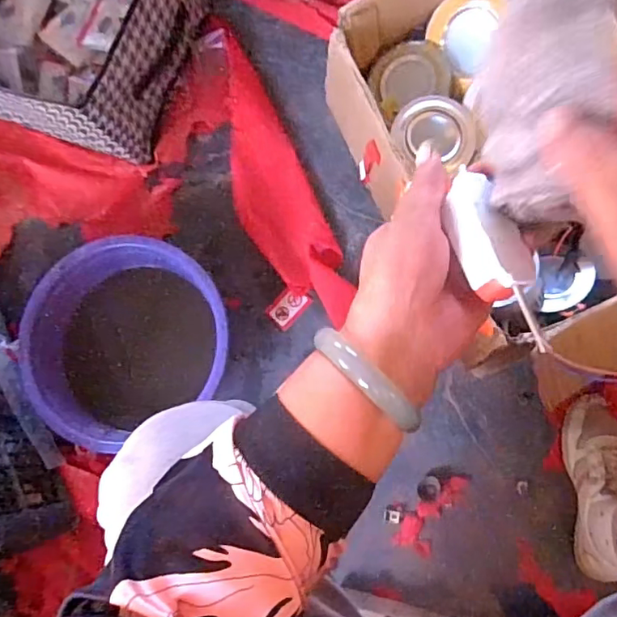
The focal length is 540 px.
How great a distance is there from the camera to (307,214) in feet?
2.830

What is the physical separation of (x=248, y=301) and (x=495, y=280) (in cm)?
65.1

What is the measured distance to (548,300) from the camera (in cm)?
54.1

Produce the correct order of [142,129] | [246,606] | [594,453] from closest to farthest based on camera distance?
[246,606] < [594,453] < [142,129]

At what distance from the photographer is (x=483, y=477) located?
734mm

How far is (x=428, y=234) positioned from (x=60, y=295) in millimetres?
671

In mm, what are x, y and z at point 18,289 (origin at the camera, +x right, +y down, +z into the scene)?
(-474, -21, 941)

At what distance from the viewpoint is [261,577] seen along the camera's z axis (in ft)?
0.821

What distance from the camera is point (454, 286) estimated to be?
0.990 ft

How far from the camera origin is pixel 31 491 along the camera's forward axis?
79.0 centimetres

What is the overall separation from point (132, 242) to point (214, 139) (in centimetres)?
21.9

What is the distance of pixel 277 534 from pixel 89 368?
2.115ft

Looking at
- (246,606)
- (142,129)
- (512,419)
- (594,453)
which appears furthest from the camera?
(142,129)

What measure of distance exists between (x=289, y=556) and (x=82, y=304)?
2.181 ft

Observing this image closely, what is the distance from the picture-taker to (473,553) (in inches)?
28.02

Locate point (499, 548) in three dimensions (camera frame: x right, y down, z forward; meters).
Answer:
(0.270, 0.340, 0.706)

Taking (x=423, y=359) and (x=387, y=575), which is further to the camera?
(x=387, y=575)

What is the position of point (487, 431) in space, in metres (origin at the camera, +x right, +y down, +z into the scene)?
(0.257, 0.180, 0.744)

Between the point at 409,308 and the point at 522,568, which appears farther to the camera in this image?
the point at 522,568

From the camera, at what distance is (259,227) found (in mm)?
859

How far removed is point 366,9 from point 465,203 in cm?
35.7

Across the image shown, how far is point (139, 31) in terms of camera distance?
0.811 meters

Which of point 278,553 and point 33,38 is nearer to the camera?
point 278,553
